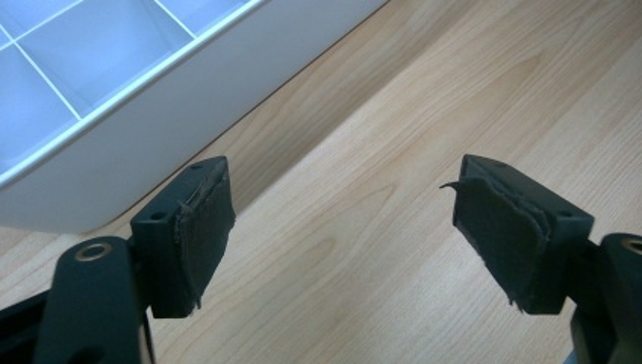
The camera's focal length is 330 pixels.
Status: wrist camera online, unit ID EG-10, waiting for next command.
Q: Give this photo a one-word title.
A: Gripper
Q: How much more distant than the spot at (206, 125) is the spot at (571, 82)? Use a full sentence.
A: The spot at (571, 82) is farther from the camera than the spot at (206, 125) by 44 mm.
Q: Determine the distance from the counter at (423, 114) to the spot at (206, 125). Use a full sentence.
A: A straight line from the counter at (423, 114) to the spot at (206, 125) would be 132 mm long.
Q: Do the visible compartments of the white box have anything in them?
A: No, the compartments in view look empty.
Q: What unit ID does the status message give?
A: The unit ID is EG-10.
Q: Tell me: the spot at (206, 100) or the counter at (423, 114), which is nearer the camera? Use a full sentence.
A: Comparing how far the spot at (206, 100) and the counter at (423, 114) are from the camera, the nearer is the spot at (206, 100).
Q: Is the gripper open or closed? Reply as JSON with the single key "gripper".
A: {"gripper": "open"}
